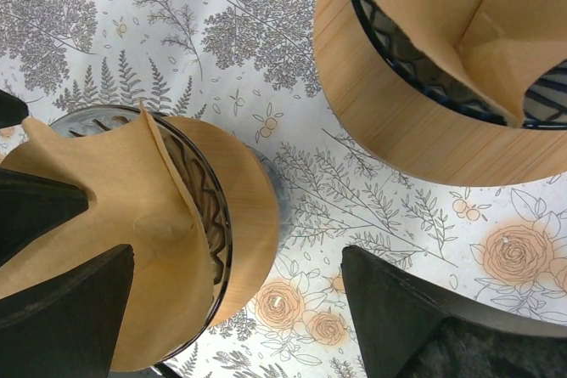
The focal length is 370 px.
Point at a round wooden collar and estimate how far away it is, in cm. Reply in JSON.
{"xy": [446, 148], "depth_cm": 13.0}
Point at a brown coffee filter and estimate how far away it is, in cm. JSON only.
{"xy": [141, 214], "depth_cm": 16.1}
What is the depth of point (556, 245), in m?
0.24
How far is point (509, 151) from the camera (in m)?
0.12
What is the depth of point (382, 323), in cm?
10.7
